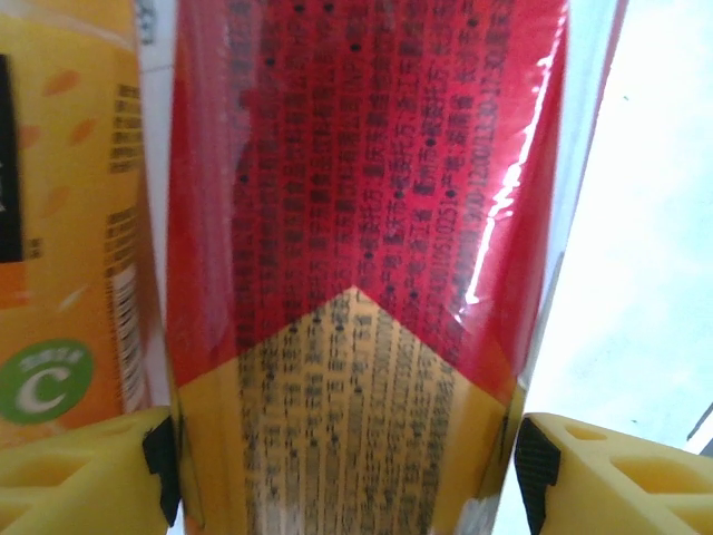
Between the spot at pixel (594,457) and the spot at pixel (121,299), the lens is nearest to the spot at pixel (594,457).
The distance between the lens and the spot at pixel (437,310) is 2.6 inches.
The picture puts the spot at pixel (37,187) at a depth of 2.7 inches.
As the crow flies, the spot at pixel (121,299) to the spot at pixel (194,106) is 2.0 inches.
